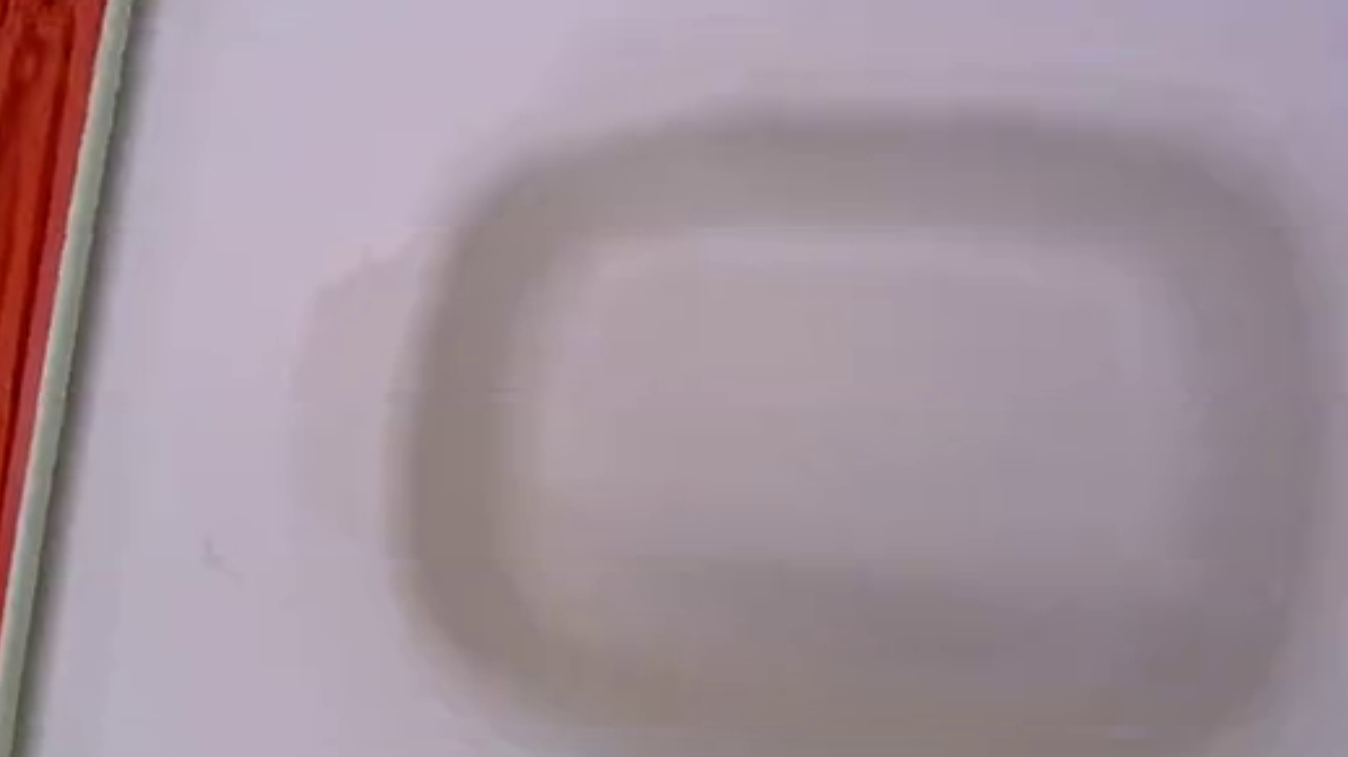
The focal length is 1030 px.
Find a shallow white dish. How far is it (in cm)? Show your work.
Position in the image: (865, 451)
Endpoints: (405, 419), (1317, 452)
Apparent span = √((1317 - 405)² + (452 - 419)²) = 913 px
Physical span ≈ 21.1 cm
Depth = focal length · physical span / apparent span = 1030 · 21.1 / 913 = 23.8 cm
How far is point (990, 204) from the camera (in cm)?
23.8
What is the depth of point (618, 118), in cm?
26.9
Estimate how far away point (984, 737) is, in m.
0.23
